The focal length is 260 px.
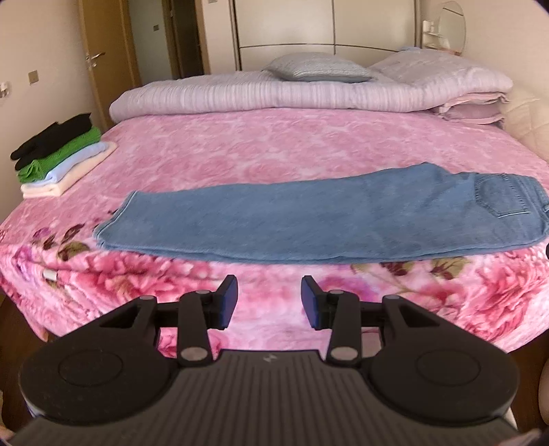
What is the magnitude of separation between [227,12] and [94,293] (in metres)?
2.350

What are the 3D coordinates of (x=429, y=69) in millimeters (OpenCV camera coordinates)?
(740, -703, 865)

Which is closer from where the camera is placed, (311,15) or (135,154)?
(135,154)

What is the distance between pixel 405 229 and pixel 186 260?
0.333m

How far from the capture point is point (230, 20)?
1.717m

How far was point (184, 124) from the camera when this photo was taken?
0.906 metres

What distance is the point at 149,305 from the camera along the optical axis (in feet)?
0.279

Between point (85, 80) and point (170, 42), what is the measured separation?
1.703m

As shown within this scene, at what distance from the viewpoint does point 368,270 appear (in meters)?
0.325

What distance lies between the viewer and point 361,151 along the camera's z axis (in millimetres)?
640

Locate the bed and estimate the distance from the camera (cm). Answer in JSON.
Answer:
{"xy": [275, 151], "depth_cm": 65.5}

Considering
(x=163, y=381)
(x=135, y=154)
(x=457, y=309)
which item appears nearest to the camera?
(x=163, y=381)

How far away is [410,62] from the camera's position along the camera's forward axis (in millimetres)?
1034

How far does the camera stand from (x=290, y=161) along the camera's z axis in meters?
0.600

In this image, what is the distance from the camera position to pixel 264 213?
0.414 m

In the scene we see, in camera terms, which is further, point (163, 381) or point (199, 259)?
point (199, 259)

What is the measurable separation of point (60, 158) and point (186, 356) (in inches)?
30.81

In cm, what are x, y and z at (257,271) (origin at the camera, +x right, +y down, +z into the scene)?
(-1.7, 6.7, 33.6)
